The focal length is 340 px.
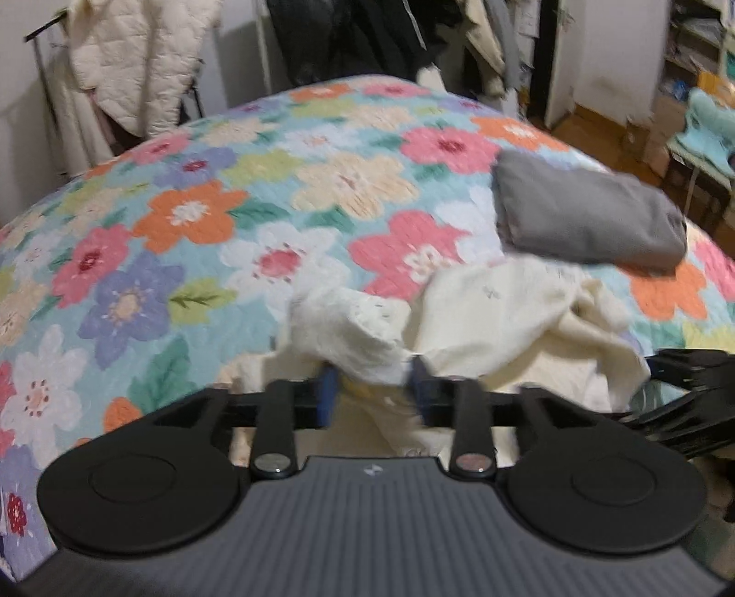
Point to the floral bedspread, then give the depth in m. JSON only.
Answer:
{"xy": [220, 211], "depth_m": 0.411}

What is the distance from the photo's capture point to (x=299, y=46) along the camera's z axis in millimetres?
971

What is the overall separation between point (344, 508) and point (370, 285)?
271 mm

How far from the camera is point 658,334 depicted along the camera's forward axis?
0.837 ft

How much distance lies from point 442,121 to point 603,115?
111.98 inches

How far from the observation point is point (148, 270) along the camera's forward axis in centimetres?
34.2

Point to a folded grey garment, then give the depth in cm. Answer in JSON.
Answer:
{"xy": [587, 211], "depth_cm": 32.6}

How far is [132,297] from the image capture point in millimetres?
313

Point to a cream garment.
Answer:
[505, 312]

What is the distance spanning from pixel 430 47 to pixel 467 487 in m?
1.441

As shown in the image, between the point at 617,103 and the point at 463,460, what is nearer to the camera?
the point at 463,460

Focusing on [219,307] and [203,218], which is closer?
[219,307]

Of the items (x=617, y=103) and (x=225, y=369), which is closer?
(x=225, y=369)

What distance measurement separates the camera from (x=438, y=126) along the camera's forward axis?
22.27 inches

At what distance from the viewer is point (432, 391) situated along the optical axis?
0.100m

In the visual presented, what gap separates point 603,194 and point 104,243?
2.236 feet

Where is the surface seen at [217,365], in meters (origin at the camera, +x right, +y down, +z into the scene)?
(-0.128, 0.065, 0.261)

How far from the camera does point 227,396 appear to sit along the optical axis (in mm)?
86

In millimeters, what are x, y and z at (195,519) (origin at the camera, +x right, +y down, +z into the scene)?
(-29, 39, 42)

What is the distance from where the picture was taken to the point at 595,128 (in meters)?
2.350
